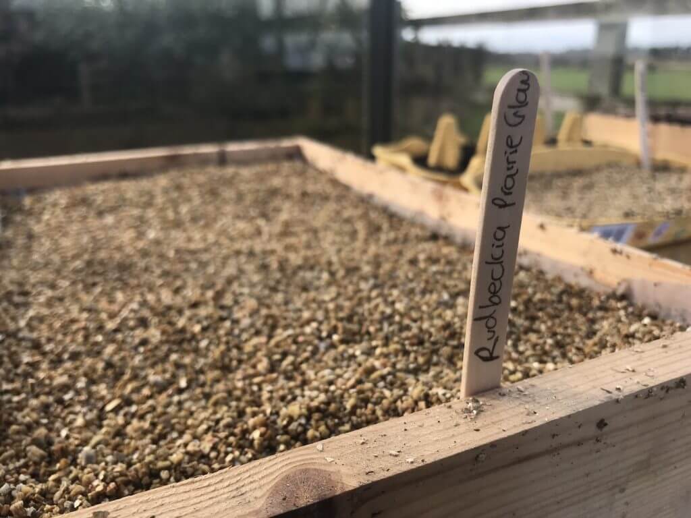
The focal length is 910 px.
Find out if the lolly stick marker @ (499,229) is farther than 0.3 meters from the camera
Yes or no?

no

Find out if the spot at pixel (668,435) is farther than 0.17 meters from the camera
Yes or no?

yes

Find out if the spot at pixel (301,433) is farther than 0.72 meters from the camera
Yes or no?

no

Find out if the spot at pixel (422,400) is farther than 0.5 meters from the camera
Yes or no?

no

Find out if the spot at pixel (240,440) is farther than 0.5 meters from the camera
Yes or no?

no

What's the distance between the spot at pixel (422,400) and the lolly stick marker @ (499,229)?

0.094 meters

